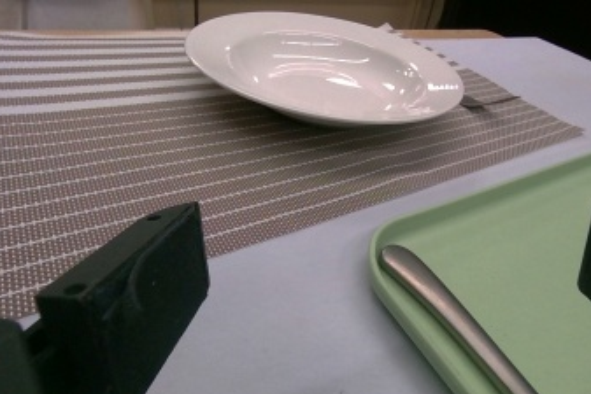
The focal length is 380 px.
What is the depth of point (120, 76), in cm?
28.2
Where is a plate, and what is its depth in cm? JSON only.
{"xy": [323, 67], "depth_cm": 34.4}
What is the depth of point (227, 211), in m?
0.194
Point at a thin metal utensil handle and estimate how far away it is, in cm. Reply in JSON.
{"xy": [402, 265], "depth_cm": 17.5}
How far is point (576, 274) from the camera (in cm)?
20.3
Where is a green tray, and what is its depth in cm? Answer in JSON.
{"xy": [498, 240], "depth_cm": 21.3}
